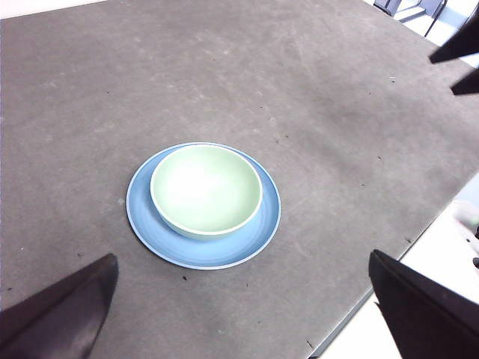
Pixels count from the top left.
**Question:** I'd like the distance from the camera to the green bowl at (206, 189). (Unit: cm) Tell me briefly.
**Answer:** About 48.0 centimetres from the camera.

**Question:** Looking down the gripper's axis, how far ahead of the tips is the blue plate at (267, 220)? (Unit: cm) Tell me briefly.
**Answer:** 30.7 centimetres from the fingertips.

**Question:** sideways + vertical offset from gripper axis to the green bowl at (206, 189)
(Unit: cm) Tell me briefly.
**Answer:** You'd move 5.6 centimetres left and 11.0 centimetres down.

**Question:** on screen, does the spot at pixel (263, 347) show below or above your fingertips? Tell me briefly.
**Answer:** The spot at pixel (263, 347) appears below the fingertips in the photo.

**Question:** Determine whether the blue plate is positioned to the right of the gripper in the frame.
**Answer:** Yes.

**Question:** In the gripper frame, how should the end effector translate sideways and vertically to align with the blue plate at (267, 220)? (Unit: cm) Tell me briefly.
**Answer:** It's 2.9 centimetres right and 14.2 centimetres down.

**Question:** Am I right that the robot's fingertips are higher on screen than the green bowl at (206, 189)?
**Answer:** No.

